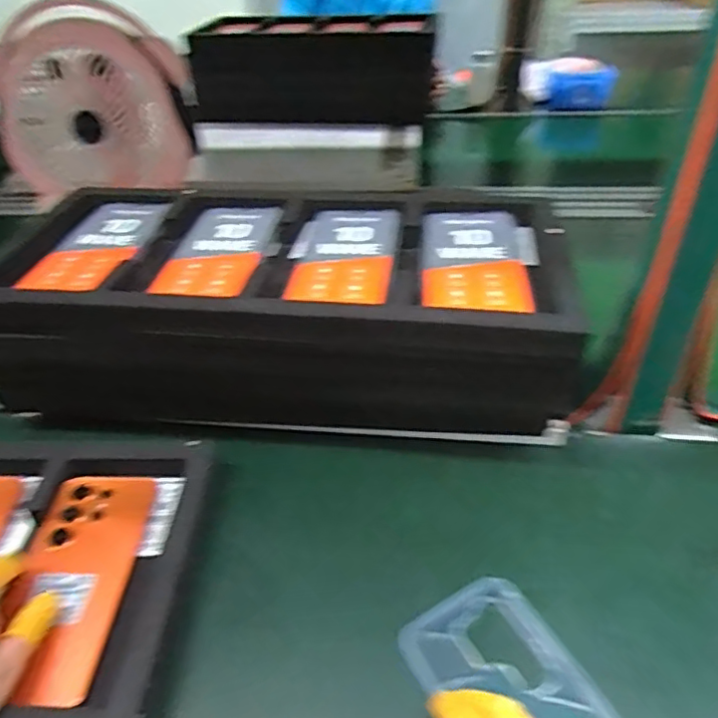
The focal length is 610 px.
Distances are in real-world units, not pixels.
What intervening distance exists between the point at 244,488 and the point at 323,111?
0.98 metres

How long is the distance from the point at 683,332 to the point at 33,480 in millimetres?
526

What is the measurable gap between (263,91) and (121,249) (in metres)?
0.78

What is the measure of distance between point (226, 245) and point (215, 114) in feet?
2.58

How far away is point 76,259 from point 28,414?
15.1cm

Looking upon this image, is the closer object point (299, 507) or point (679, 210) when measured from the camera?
point (679, 210)

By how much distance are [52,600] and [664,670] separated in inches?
15.49

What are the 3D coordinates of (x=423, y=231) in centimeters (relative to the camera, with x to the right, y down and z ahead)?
(5.8, -11.5, 54.6)

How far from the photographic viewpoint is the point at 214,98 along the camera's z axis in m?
1.19

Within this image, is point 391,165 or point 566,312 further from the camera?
point 391,165

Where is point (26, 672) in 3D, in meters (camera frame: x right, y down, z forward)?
(-0.199, 0.187, 0.359)

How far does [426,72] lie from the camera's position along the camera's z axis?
1242 mm

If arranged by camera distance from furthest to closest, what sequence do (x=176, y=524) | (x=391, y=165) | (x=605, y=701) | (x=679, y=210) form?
(x=391, y=165), (x=176, y=524), (x=679, y=210), (x=605, y=701)

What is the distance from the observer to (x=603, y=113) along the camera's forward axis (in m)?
1.28

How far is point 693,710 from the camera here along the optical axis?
369 millimetres

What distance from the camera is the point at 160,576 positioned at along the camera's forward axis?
0.42m

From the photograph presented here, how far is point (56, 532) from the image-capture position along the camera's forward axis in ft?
1.46

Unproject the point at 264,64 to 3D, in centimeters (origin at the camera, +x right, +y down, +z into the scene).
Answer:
(-18.1, -56.5, 114.4)

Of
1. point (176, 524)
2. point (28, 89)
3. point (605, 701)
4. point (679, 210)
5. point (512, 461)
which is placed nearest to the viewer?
point (605, 701)

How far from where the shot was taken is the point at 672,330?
0.46 metres

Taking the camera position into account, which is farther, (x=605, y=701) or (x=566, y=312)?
(x=566, y=312)

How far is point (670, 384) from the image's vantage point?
0.48 meters

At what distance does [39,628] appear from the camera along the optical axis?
378 mm
